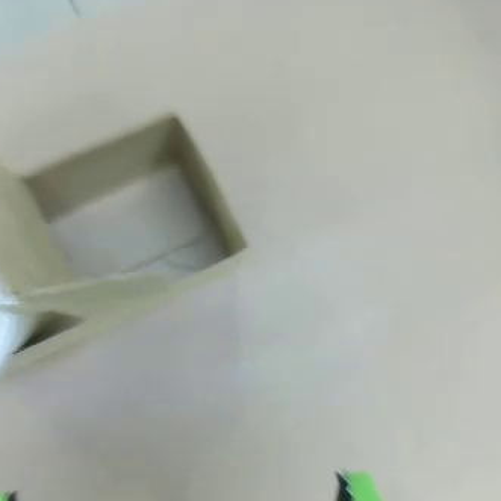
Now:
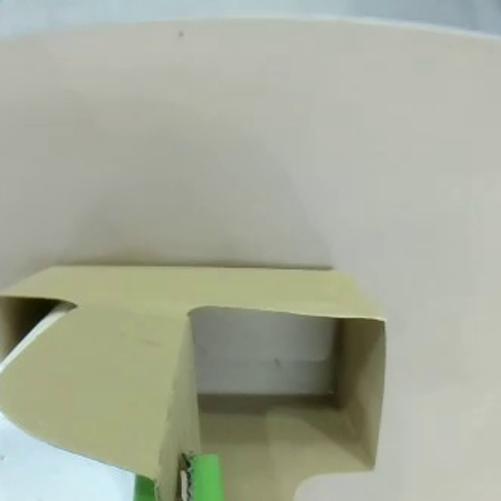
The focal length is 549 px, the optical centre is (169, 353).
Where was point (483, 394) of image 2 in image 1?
[392, 242]
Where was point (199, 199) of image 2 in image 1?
hidden
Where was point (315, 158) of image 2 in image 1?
[142, 109]
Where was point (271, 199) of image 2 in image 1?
hidden
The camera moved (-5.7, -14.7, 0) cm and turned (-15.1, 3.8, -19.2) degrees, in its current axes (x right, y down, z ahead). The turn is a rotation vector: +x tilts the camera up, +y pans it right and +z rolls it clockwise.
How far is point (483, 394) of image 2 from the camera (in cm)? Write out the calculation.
Same point in image 1: (392, 242)
Lens distortion: too large to triangulate
Estimated depth: about 34.6 cm
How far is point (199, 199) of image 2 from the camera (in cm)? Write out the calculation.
Same point in image 1: hidden, so can't triangulate
Estimated depth: about 31.9 cm
